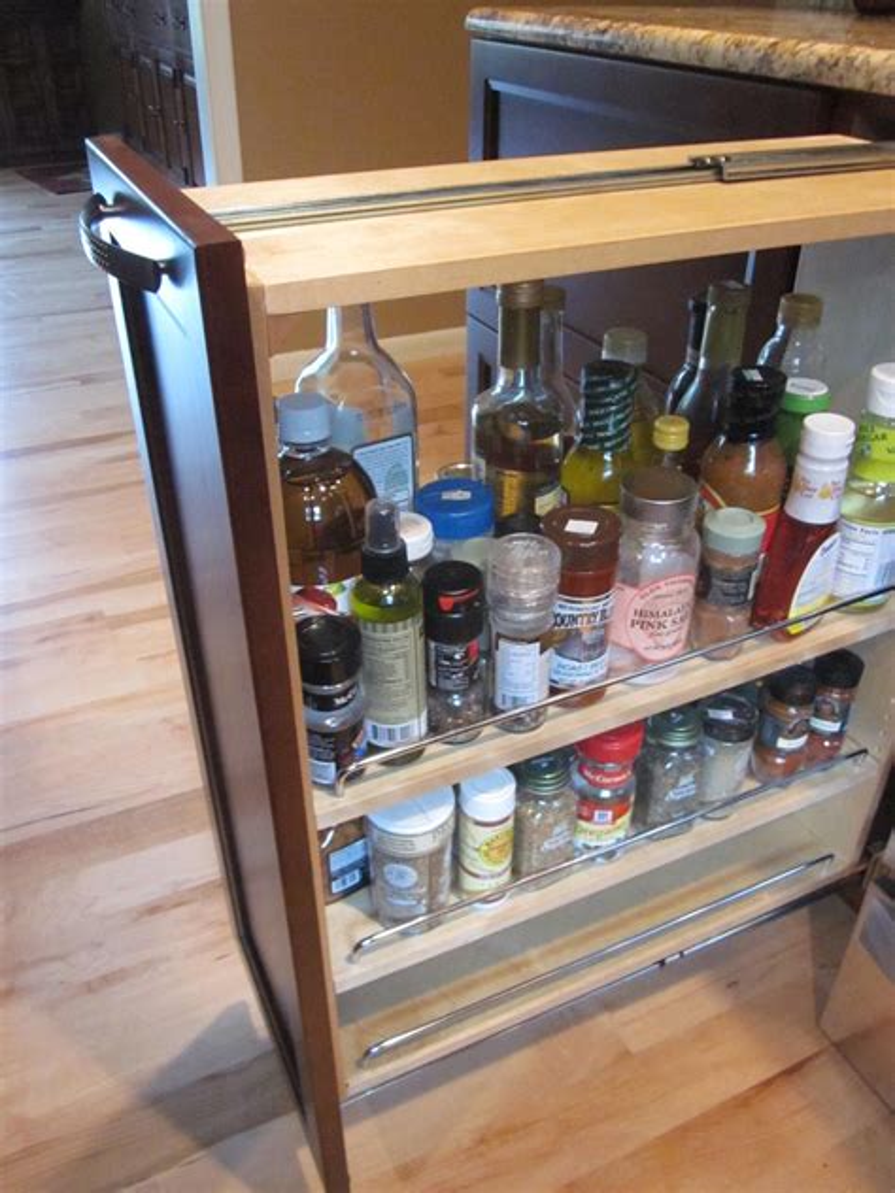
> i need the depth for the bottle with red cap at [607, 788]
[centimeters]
Approx. 125.0 cm.
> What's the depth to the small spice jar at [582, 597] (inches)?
Approx. 43.2 in.
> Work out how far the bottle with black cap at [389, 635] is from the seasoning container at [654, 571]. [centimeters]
Approx. 21.8 cm.
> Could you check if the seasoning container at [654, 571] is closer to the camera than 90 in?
Yes.
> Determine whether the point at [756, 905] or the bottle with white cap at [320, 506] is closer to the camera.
The bottle with white cap at [320, 506].
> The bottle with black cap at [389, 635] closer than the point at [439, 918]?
Yes.
